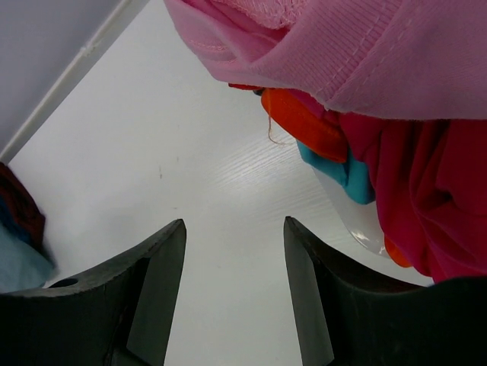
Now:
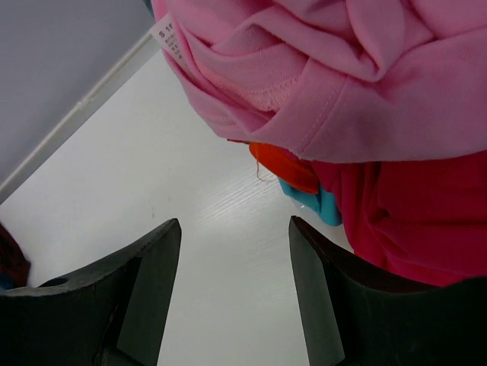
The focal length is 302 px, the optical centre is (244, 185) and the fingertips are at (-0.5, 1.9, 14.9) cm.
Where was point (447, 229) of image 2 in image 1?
out of view
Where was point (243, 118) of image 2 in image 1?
[239, 44]
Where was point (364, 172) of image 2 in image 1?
[418, 137]
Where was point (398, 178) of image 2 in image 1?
[474, 147]
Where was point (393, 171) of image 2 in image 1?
[466, 135]
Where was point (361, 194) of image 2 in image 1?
[408, 167]
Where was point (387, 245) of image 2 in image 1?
[439, 241]
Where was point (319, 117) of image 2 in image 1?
[365, 35]
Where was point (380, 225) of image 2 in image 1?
[435, 213]
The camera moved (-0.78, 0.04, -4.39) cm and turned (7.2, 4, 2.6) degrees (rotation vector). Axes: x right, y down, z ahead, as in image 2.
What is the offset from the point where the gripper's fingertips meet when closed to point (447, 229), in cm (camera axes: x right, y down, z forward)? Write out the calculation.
Same point in image 1: out of view, so can't triangulate
Depth by eye ≈ 13.8 cm
Right of the camera = (x - centre x) × depth / focal length = (447 - 244) × 13.8 / 302 = 9.3 cm
Down from the camera = (y - centre y) × depth / focal length = (229 - 185) × 13.8 / 302 = 2.0 cm
Offset = (right, down, depth) - fingertips = (9.3, 2.0, 13.8) - (-0.5, 1.9, 14.9) = (9.8, 0.1, -1.1) cm
Is that point where the fingertips would close? no
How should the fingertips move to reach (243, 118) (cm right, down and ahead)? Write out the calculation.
Same point in image 1: (239, 44)
Lens distortion: small
Without the rotation = (239, 44) rotated by (-7.2, -4, -2.6) degrees = (213, 88)
Shift in x = 213 - 243 = -30 px
Pixels from centre = 213 - 244 = -31 px
Depth = (focal length × move right - pixels from centre × move ahead) / shift = (302 × (-0.78) - (-31) × (-4.39)) / (-30) = (-235.56 - 136.09) / (-30) = -371.65 / (-30) = 12.4 cm
Right of the camera = (x - centre x) × depth / focal length = (243 - 244) × 12.4 / 302 = 0.0 cm
Down from the camera = (y - centre y) × depth / focal length = (118 - 185) × 12.4 / 302 = -2.8 cm
Offset = (right, down, depth) - fingertips = (0.0, -2.8, 12.4) - (-0.5, 1.9, 14.9) = (0.5, -4.7, -2.5) cm
Is that point where the fingertips would close? no
